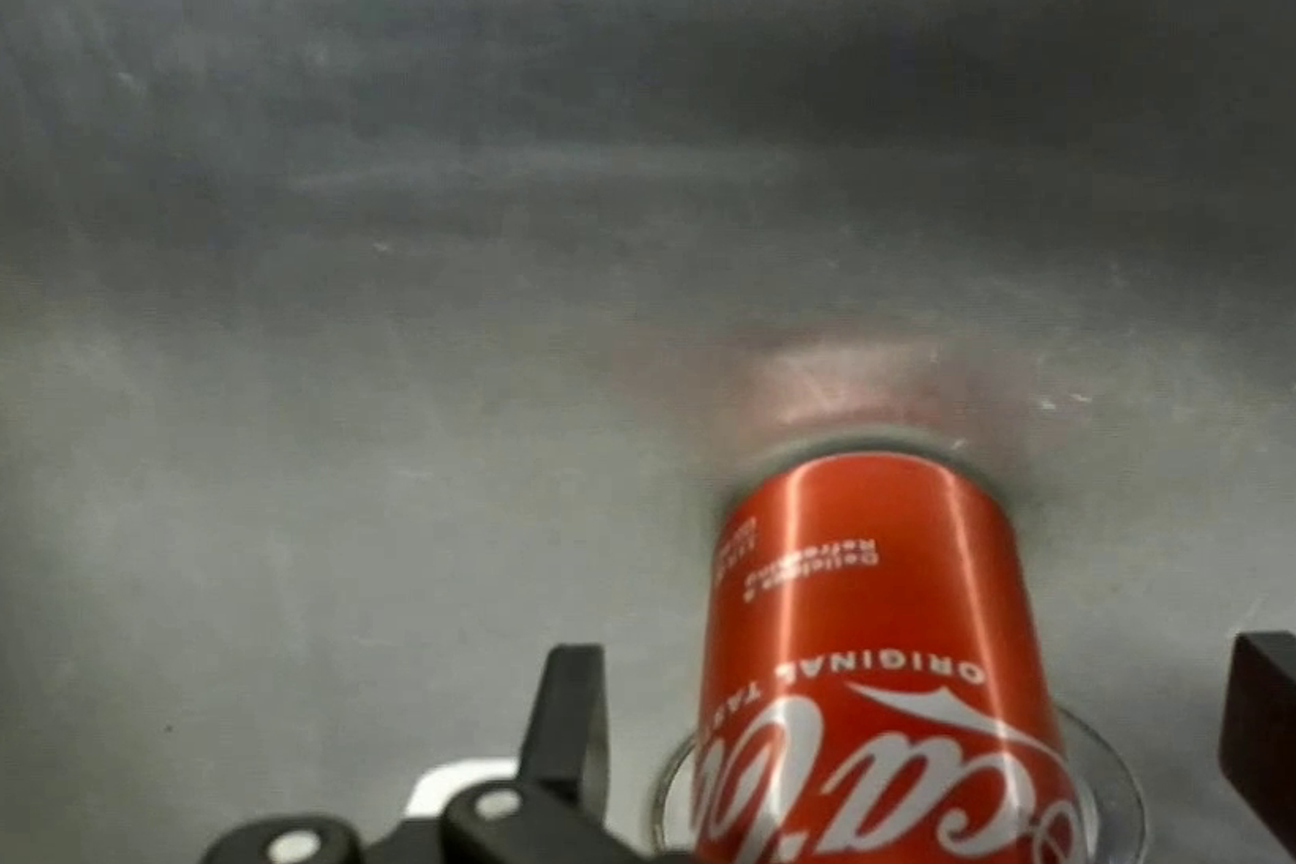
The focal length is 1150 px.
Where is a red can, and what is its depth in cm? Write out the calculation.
Pixel: (870, 675)
Edge pixels: (698, 713), (1045, 682)
Span in the image = sqrt((1045 - 698)**2 + (713 - 682)**2) = 348 px
Real span ~ 5.2 cm
Distance from the camera = focal length * real span / span in the image = 1150 * 5.2 / 348 = 17.2 cm
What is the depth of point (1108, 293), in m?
0.181
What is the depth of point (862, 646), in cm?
16.4
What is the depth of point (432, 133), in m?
0.171
